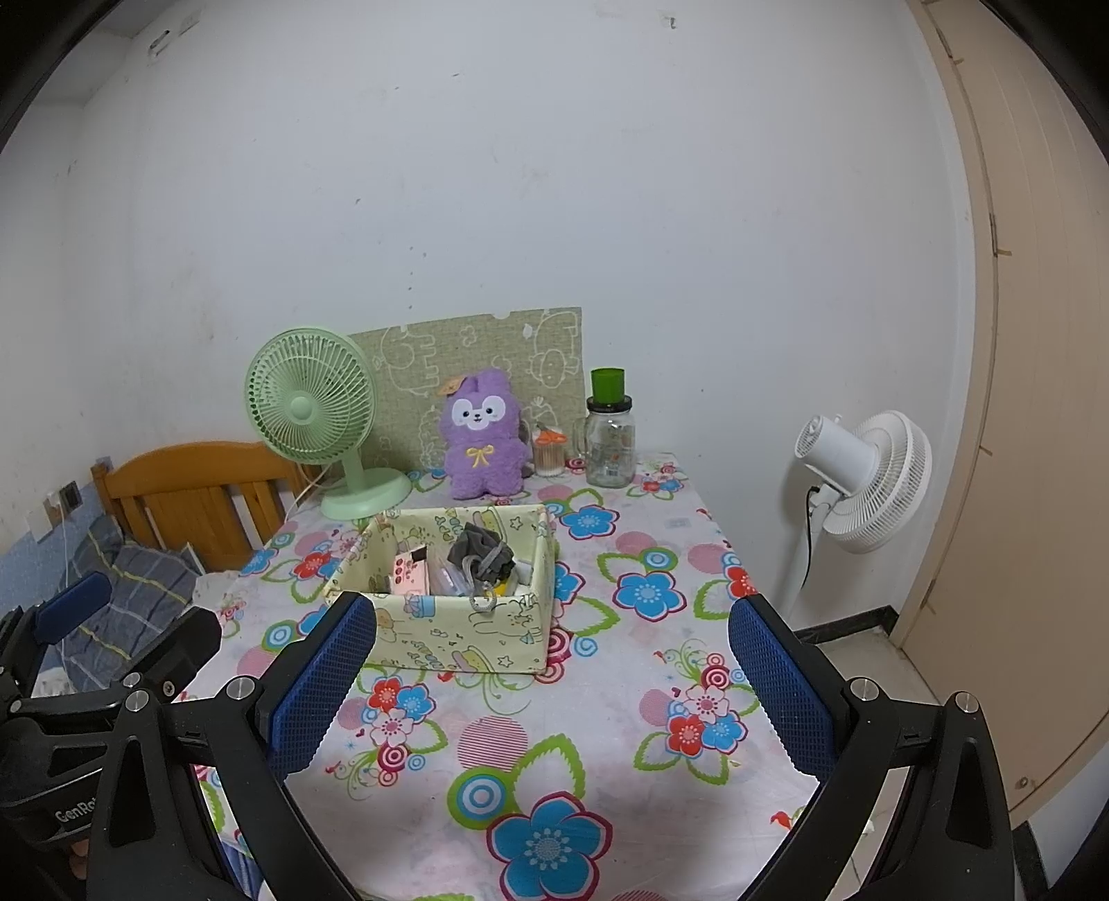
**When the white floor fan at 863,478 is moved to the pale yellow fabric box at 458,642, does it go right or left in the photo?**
Left

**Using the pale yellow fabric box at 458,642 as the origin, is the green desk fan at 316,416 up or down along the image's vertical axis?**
Up

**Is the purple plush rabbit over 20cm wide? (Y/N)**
N

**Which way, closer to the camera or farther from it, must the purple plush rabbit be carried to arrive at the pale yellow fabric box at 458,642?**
Closer

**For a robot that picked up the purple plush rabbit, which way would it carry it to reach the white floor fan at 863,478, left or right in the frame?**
Right

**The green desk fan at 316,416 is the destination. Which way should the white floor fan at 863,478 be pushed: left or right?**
Left

